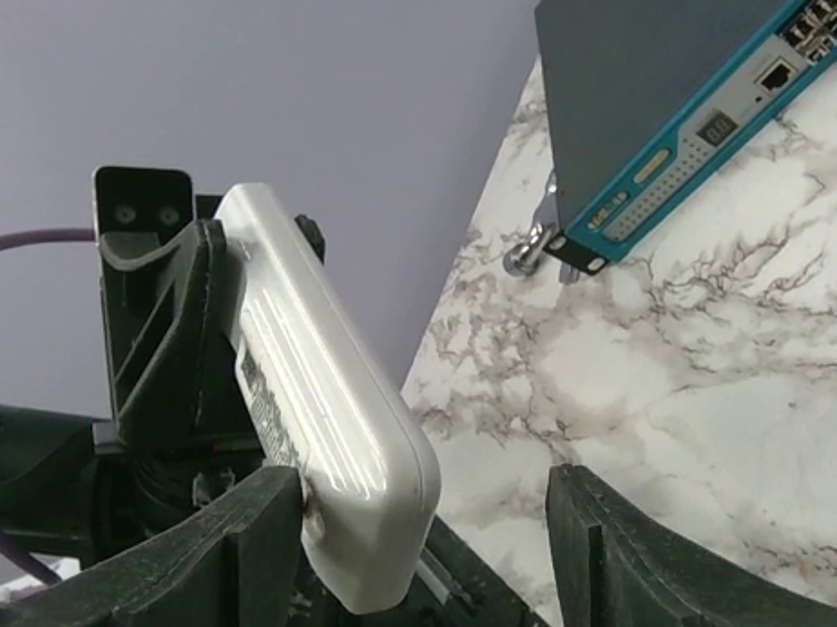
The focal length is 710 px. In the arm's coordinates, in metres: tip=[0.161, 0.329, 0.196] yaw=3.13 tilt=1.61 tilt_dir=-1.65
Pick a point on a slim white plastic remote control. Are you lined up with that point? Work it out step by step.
Slim white plastic remote control: at (328, 414)
Going straight down, the gripper lands at: (423, 485)
Gap right in the picture ≈ -0.004 m
Gap up in the picture ≈ 0.013 m
Picture right, in the arm's axes = (cos(yaw), sin(yaw)) = (cos(3.13), sin(3.13)) = (-1.000, 0.012)
Picture up, in the arm's axes = (-sin(yaw), cos(yaw)) = (-0.012, -1.000)
Move = gap right × picture right + gap up × picture up = -0.004 × (-1.000, 0.012) + 0.013 × (-0.012, -1.000) = (0.004, -0.013) m
Goal = tip + move = (0.161, 0.329) + (0.004, -0.013) = (0.165, 0.316) m
Distance to move = √(0.004² + (-0.013)²) = 0.014 m
Lined up (within 0.02 m)? 0.014 < 0.02, so yes
